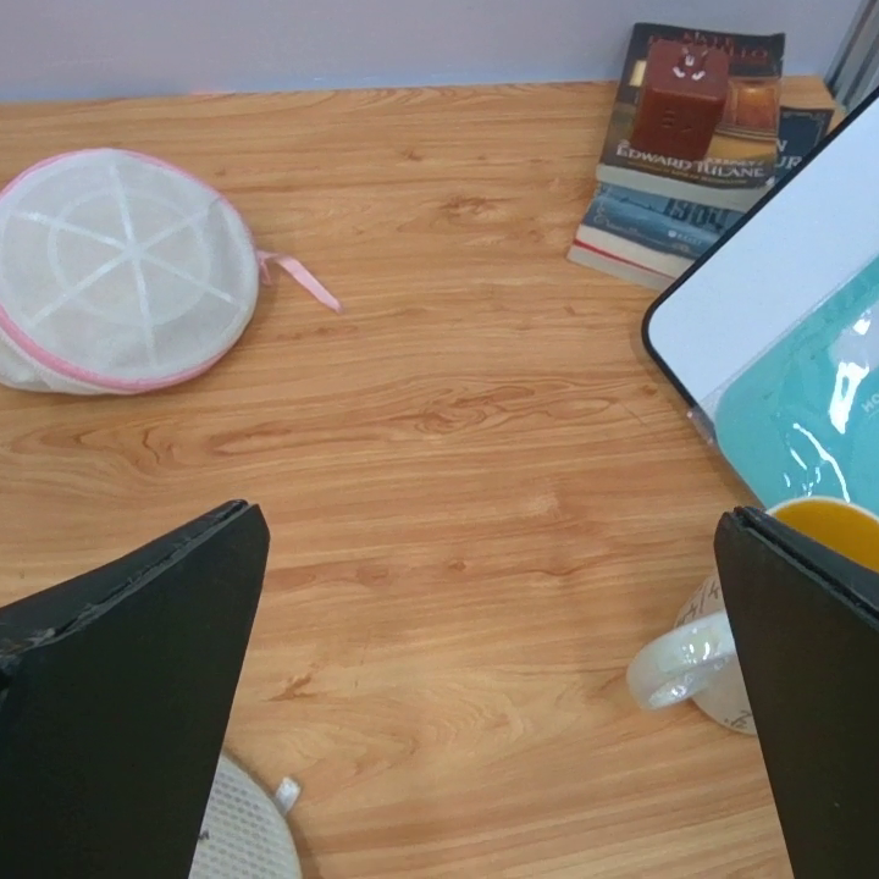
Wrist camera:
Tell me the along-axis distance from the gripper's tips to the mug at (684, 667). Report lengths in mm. 58 mm
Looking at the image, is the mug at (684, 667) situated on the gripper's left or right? right
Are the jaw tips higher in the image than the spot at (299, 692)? yes
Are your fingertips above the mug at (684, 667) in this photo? yes
